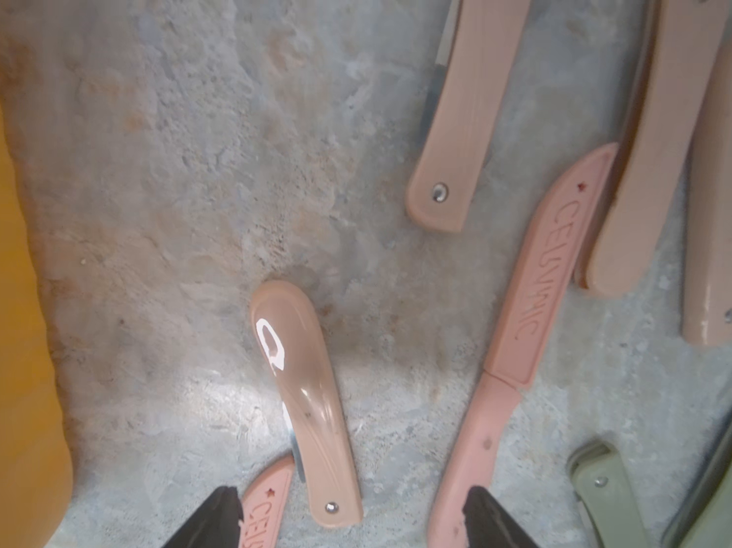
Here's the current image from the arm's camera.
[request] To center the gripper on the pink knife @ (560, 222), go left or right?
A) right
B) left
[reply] A
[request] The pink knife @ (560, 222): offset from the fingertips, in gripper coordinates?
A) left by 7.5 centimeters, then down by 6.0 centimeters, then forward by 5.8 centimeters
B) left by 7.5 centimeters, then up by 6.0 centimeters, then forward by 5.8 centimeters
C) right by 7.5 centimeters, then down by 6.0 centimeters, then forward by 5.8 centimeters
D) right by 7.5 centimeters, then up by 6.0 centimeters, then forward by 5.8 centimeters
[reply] D
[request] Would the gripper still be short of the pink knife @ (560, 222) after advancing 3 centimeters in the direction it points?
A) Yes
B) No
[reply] A
